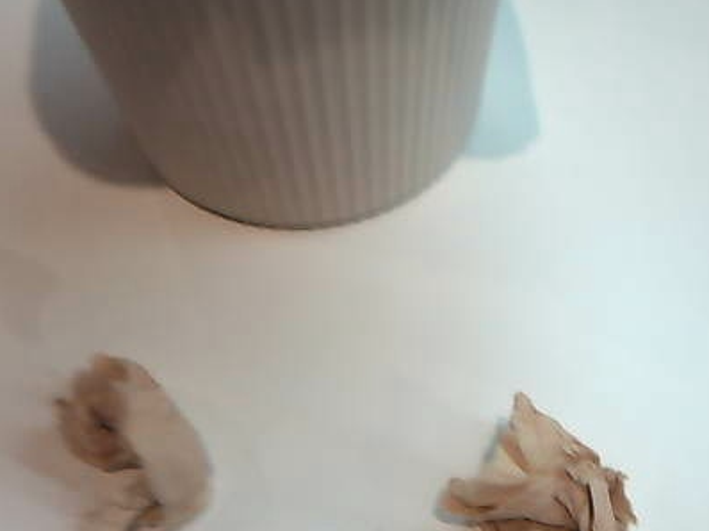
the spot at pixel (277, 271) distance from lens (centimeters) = 40.2
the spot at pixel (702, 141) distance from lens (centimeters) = 42.9
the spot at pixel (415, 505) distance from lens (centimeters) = 33.4
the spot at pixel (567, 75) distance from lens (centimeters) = 46.4
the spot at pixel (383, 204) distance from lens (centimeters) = 40.8
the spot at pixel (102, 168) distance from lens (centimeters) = 44.8
